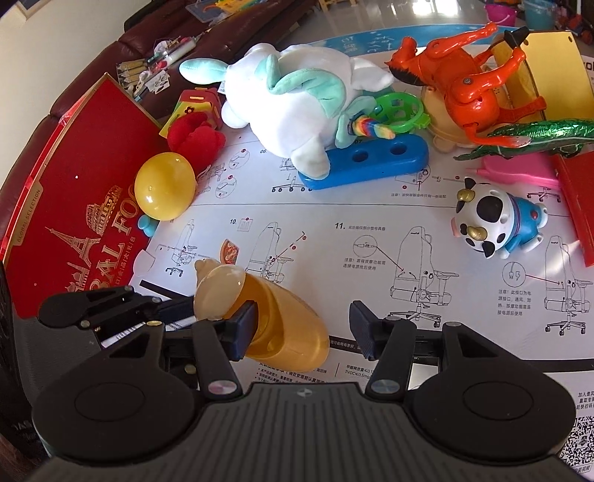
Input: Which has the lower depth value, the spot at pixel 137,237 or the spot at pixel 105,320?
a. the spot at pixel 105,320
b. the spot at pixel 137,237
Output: a
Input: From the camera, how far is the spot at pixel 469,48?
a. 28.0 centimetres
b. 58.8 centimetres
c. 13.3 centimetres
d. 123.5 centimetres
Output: a
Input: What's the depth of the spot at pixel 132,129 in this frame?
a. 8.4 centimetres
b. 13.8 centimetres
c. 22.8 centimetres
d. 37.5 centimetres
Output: d
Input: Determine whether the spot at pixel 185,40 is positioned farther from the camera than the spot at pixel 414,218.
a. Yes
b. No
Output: a
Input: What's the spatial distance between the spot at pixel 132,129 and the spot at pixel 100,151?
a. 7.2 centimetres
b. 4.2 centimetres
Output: a
